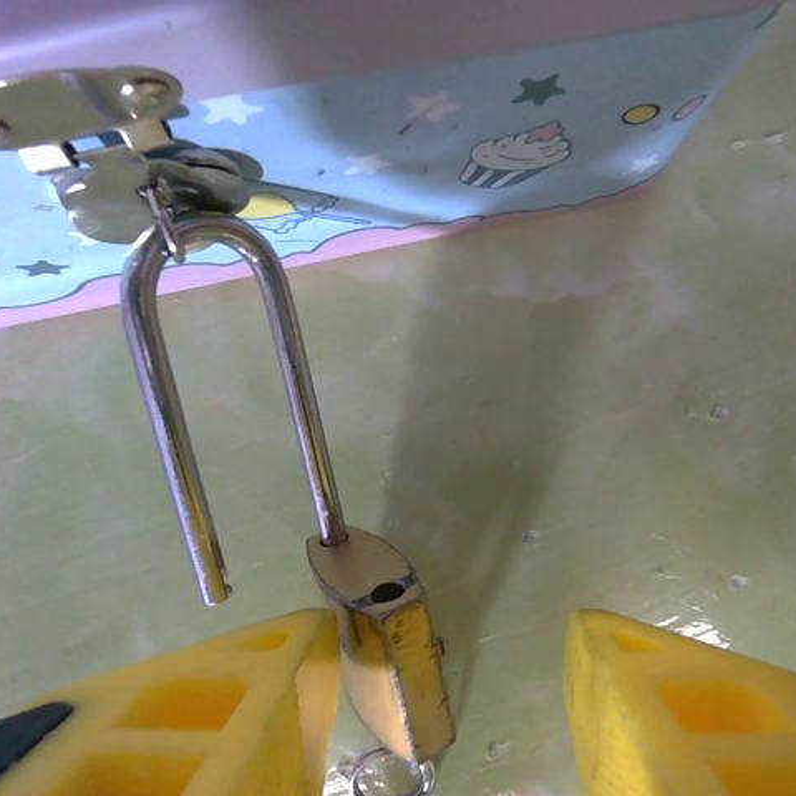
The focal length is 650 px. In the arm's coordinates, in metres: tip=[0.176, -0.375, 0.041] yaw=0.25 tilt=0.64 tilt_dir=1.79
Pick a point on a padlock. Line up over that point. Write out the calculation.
Padlock: at (390, 654)
Where the gripper would land: (447, 576)
Error right in the image ≈ -0.008 m
Error up in the image ≈ -0.006 m
Image right, in the arm's axes = (cos(yaw), sin(yaw)) = (cos(0.25), sin(0.25)) = (0.969, 0.247)
Image up, in the arm's axes = (-sin(yaw), cos(yaw)) = (-0.247, 0.969)
Move = error right × image right + error up × image up = -0.008 × (0.969, 0.247) + (-0.006) × (-0.247, 0.969) = (-0.006, -0.008) m
New position = tip + move = (0.176, -0.375) + (-0.006, -0.008) = (0.170, -0.383) m
Length of the move = √((-0.006)² + (-0.008)²) = 0.010 m
Lined up before moving (within 0.02 m)? 0.010 < 0.02, so yes
